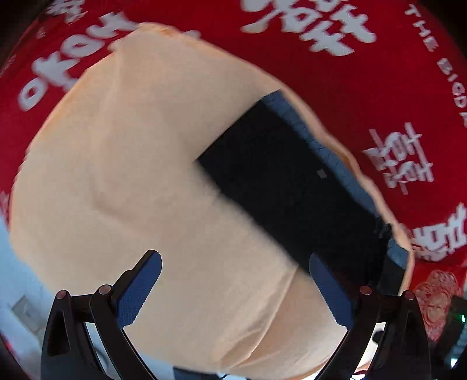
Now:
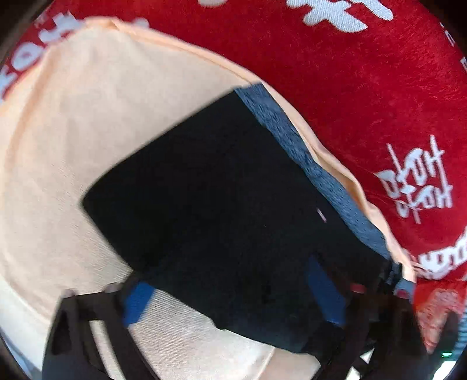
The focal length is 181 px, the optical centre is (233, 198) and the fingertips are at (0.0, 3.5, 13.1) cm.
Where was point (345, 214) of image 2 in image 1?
[338, 175]
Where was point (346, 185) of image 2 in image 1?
[342, 158]
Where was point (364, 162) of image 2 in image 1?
[356, 142]
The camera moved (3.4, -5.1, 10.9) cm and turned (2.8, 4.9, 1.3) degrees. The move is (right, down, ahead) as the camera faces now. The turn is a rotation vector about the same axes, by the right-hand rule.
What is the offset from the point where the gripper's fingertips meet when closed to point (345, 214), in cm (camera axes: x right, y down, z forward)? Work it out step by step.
Match in image 1: (338, 175)
Lens distortion: too large to triangulate
Depth ~ 18.3 cm
Right of the camera ~ 13.2 cm
Down from the camera ~ 1.8 cm
Offset = (right, down, depth) - fingertips = (13.2, 1.8, 18.3) - (0.0, 3.5, 13.1) = (13.2, -1.7, 5.2) cm
Is that point where the fingertips would close? no
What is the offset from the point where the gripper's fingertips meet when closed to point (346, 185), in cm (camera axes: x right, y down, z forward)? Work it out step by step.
Match in image 1: (342, 158)
Lens distortion: too large to triangulate
Depth ~ 23.0 cm
Right of the camera ~ 16.8 cm
Down from the camera ~ -2.0 cm
Offset = (right, down, depth) - fingertips = (16.8, -2.0, 23.0) - (0.0, 3.5, 13.1) = (16.8, -5.5, 9.9) cm
Is that point where the fingertips would close? no
